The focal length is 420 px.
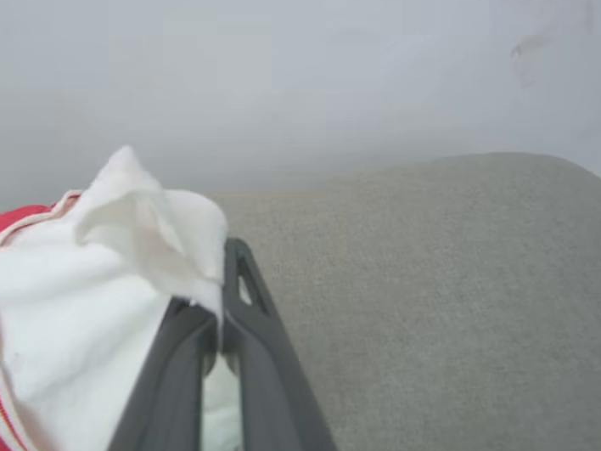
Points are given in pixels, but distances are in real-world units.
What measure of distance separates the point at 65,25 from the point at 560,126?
2.052ft

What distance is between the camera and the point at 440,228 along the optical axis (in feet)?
1.184

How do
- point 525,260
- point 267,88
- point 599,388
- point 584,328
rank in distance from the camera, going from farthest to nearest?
point 267,88 > point 525,260 > point 584,328 > point 599,388

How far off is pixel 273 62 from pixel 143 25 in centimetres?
15.2

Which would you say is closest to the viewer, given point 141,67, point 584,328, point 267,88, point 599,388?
point 599,388

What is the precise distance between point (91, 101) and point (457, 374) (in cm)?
47.5

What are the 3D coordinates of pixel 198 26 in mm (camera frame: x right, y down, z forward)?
(-111, -218, 438)

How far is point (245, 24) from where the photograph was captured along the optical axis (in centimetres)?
44.7

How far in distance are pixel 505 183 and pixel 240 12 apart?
0.308 metres

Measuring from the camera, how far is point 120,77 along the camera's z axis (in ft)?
1.512

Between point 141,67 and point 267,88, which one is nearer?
point 141,67

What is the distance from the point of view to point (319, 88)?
0.516 m

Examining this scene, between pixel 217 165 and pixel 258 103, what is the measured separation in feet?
0.354

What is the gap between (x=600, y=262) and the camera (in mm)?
335

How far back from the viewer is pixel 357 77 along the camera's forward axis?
51.3 cm

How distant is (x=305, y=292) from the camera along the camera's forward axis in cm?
31.6

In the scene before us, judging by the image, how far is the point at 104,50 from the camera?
1.432ft

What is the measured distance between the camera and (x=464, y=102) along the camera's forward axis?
0.560 m

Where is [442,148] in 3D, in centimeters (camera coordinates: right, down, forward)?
(18.7, -10.5, 60.5)

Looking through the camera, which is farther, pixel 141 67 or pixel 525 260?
pixel 141 67

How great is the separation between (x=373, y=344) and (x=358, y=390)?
0.111ft

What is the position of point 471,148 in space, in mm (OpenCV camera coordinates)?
(225, -105, 612)
